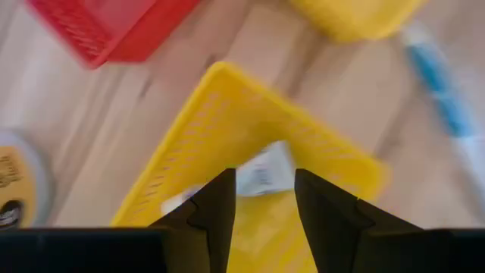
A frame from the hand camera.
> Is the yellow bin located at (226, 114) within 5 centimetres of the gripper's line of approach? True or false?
True.
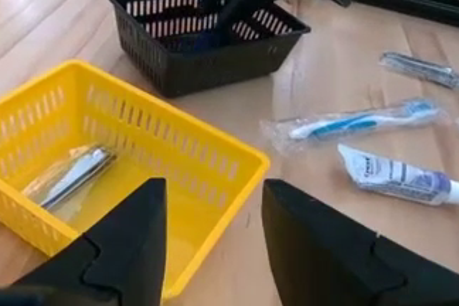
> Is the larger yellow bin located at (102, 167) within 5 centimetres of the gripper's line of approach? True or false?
False.
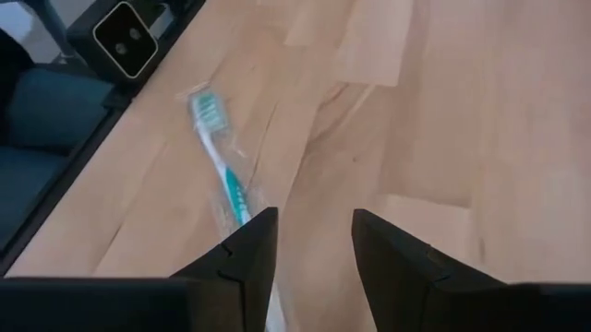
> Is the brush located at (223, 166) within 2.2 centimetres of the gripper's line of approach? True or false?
False.
